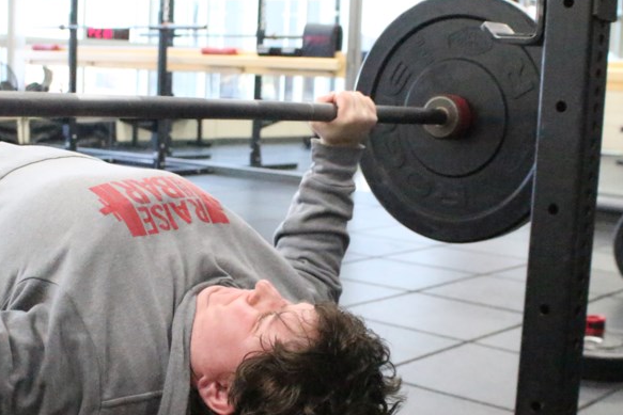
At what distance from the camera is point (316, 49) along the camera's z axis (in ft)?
21.2

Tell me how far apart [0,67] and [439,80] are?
836 cm

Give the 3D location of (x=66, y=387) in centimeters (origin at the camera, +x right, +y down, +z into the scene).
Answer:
(-28, 21, 112)

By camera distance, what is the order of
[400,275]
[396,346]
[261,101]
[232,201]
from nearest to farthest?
[261,101], [396,346], [400,275], [232,201]

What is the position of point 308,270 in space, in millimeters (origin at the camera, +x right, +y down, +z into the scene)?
(-5, 103, 1598)

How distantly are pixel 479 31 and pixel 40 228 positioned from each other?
2.90 ft

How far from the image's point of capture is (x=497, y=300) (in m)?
3.80

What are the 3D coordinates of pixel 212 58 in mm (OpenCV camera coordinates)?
(-682, -1027, 6716)

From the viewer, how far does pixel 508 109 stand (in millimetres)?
1759

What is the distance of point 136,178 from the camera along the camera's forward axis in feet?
4.65

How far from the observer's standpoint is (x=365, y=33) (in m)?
10.2

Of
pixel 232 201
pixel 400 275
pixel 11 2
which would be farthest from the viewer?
pixel 11 2

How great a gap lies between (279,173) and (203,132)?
351cm

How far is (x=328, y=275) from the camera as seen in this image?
1.61 m

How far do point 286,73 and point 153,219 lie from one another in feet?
17.2

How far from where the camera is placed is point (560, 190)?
122 cm

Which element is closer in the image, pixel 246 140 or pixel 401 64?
pixel 401 64

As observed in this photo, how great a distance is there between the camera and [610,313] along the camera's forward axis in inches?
145

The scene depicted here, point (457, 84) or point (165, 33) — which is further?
point (165, 33)

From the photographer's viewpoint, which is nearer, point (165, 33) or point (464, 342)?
point (464, 342)

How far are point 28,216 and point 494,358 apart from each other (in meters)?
1.98

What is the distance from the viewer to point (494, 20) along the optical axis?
1.68 metres

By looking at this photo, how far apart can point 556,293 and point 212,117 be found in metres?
0.51
